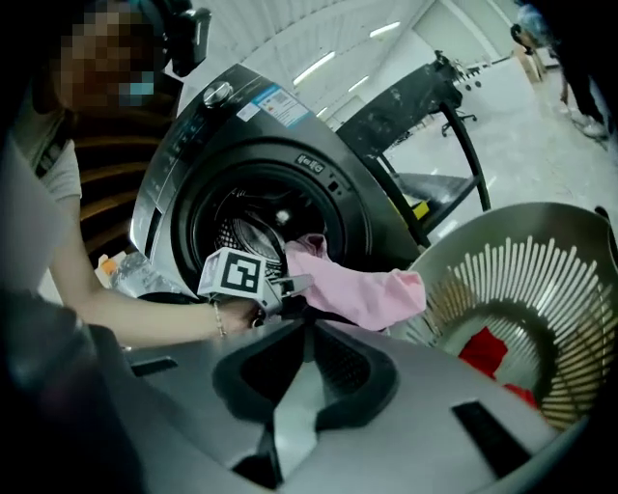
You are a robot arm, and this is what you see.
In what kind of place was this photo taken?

A bright indoor room with ceiling lights

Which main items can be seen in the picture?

Washing machine, pink cloth, basket, red fabric, gripper, people

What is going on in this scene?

A person's hand is using a gripper with a black-and-white square marker to hold a pink cloth in front of an open front-loading washing machine. A slatted basket with red fabric inside stands to the right. Another person is in the background of a bright indoor room.

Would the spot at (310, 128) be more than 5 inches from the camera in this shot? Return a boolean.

true

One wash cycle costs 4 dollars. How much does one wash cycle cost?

4 dollars

